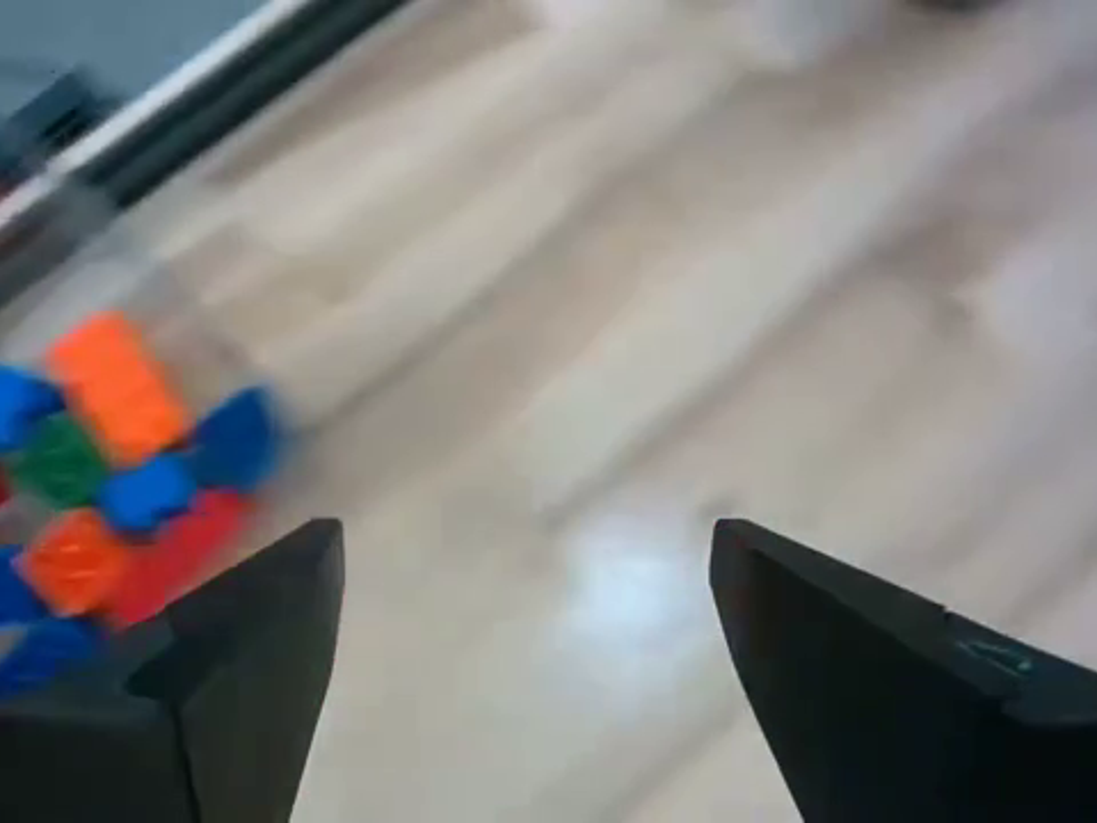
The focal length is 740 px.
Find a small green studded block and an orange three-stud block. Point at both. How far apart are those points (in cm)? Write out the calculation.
Small green studded block: pixel (58, 467), depth ~ 30.4 cm
Orange three-stud block: pixel (99, 362), depth ~ 31.2 cm
Gap in the image plane ~ 4.6 cm
Depth gap = 31.2 - 30.4 = 0.8 cm
Distance = sqrt(gap in the image plane**2 + depth gap**2) = sqrt(4.6**2 + 0.8**2) = 4.7 cm
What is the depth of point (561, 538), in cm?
33.4
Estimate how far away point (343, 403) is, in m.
0.339
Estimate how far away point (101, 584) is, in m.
0.297
